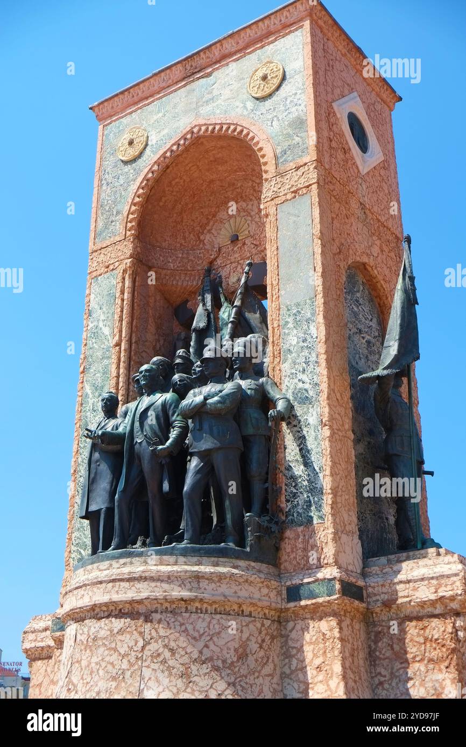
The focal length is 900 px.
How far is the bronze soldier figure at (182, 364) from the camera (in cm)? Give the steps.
Edges: (183, 348), (183, 374)
Real size ~ 26.9 cm
Size in the image = 374 - 348 = 26 px
Depth = focal length * real size / size in the image = 900 * 26.9 / 26 = 931.2 cm
